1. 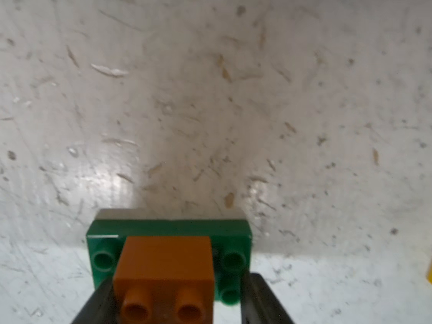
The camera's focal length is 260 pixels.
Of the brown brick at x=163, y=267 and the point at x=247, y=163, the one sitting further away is the point at x=247, y=163.
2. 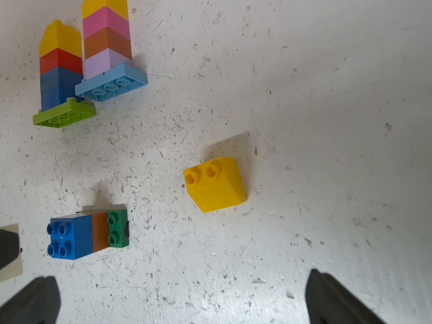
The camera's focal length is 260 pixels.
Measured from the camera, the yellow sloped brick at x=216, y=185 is 17.8 centimetres away.
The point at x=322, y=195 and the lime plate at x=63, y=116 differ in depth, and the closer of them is the point at x=322, y=195.
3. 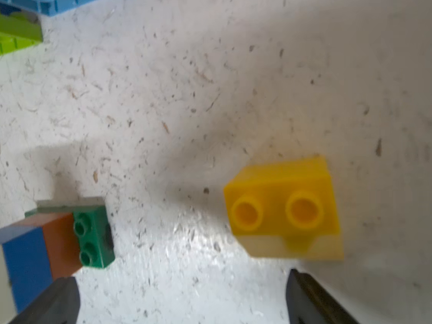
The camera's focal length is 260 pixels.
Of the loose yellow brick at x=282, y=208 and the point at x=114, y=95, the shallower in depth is the loose yellow brick at x=282, y=208.
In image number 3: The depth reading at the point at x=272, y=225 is 8.6 centimetres.
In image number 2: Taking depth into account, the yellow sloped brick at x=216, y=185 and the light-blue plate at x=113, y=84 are 13.3 centimetres apart.
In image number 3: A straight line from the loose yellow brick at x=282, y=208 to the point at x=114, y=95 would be 9.8 centimetres long.
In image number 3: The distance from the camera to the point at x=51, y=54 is 13.7 centimetres.
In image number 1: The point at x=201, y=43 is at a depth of 8.5 centimetres.
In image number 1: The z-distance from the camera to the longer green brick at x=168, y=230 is 10.1 centimetres.
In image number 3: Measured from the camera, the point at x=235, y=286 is 12.8 centimetres away.
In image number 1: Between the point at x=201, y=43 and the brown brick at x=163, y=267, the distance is 7.0 centimetres.
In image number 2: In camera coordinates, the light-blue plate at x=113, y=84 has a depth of 22.3 centimetres.
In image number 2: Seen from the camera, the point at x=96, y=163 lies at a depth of 26.0 centimetres.
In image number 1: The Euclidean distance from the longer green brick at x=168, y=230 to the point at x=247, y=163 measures 3.9 centimetres.
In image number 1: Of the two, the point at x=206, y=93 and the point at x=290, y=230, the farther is the point at x=290, y=230.
